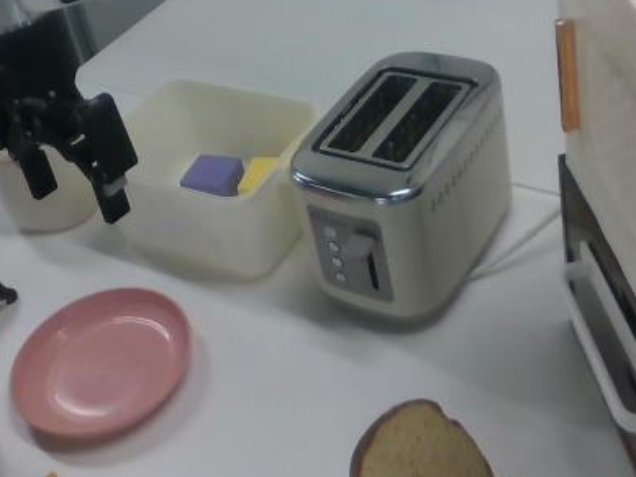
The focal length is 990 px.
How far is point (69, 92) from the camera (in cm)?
71.2
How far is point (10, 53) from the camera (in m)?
0.683
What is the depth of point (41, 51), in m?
0.691
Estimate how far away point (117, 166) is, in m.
0.710
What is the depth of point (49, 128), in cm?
72.0
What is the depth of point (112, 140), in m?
0.703
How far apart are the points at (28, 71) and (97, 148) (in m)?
0.072
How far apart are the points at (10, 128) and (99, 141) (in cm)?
10.0
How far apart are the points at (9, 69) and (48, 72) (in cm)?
2.7
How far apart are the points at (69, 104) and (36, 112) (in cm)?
3.3
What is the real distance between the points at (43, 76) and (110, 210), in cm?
11.6
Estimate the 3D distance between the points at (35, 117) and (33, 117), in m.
0.001
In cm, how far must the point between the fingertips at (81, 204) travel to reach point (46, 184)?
4.4
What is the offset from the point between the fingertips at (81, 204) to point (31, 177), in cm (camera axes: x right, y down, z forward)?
-4.2, -2.0, 1.5
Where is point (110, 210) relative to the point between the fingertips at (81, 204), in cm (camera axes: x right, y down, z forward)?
2.9, 0.1, -4.2
